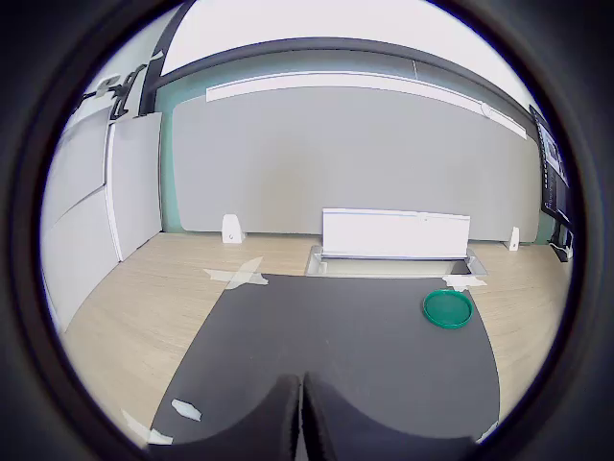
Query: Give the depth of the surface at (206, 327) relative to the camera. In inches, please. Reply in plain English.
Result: In camera coordinates, the surface at (206, 327) has a depth of 12.4in.
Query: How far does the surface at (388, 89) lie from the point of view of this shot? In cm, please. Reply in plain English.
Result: The range from the camera to the surface at (388, 89) is 39.1cm.
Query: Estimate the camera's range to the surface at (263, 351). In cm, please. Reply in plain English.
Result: The distance from the camera to the surface at (263, 351) is 28.2cm.
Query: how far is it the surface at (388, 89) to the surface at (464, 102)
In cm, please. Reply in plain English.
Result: distance from the surface at (388, 89) to the surface at (464, 102) is roughly 17.4cm
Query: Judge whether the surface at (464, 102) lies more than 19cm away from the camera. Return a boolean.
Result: true
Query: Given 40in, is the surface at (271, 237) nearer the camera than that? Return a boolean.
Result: true
